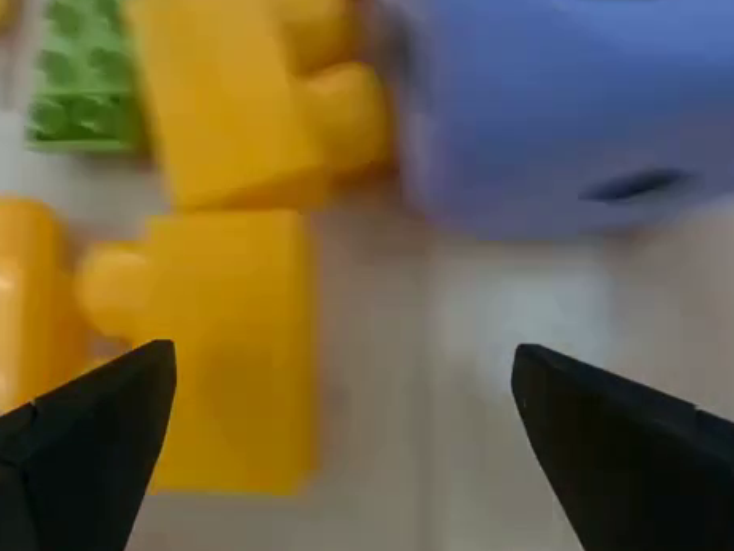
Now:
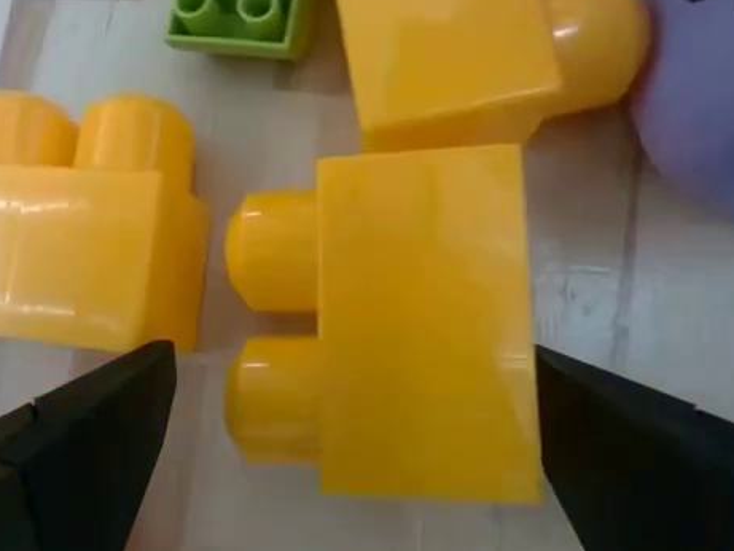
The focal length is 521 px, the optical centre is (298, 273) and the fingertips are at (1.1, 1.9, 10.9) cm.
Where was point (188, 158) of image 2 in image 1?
[54, 241]
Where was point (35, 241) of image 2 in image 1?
out of view
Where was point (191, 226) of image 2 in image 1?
[61, 295]
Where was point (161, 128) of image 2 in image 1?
[27, 221]
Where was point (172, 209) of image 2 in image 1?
[39, 284]
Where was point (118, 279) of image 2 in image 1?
out of view
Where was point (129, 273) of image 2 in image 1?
[5, 341]
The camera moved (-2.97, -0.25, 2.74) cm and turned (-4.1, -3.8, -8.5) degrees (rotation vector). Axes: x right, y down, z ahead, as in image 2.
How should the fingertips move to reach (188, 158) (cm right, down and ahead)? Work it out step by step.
In image 1: (54, 241)
Lens distortion: small
Without the rotation = (54, 241) rotated by (4.1, 3.8, 8.5) degrees = (103, 172)
Parallax in x = 103 − 188 = -85 px
Pixels from centre = 103 − 298 = -195 px
Depth = (focal length × move right − pixels from centre × move ahead) ÷ parallax = (521 × (-2.97) − (-195) × 2.74) ÷ (-85) = (-1547.37 − (-534.3)) ÷ (-85) = -1013.07 ÷ (-85) = 11.9 cm
Right of the camera = (x − centre x) × depth ÷ focal length = (188 − 298) × 11.9 ÷ 521 = -2.5 cm
Down from the camera = (y − centre y) × depth ÷ focal length = (158 − 273) × 11.9 ÷ 521 = -2.6 cm
From the fingertips = (right, down, depth) − fingertips = (-2.5, -2.6, 11.9) − (1.1, 1.9, 10.9) = (-3.6, -4.5, 1.0) cm
Between the fingers? no
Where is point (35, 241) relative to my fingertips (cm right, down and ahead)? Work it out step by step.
In image 1: out of view, so can't triangulate
Depth ≈ 10.6 cm
Right of the camera = (x − centre x) × depth ÷ focal length = (35 − 298) × 10.6 ÷ 521 = -5.4 cm
Down from the camera = (y − centre y) × depth ÷ focal length = (241 − 273) × 10.6 ÷ 521 = -0.7 cm
From the fingertips = (right, down, depth) − fingertips = (-5.4, -0.7, 10.6) − (1.1, 1.9, 10.9) = (-6.5, -2.6, -0.3) cm
Between the fingers? no
